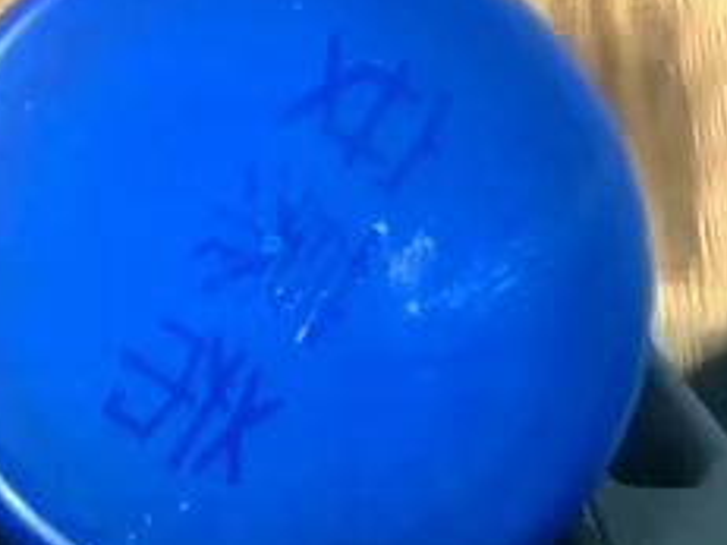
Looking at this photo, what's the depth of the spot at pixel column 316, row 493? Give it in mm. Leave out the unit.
71
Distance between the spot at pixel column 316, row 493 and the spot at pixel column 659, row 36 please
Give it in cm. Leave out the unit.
34.9
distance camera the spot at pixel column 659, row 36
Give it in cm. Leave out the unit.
38.8
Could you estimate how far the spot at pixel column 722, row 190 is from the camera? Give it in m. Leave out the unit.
0.356
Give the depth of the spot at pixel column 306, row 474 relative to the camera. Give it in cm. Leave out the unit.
7.1
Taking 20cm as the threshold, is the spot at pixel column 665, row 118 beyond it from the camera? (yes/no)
yes
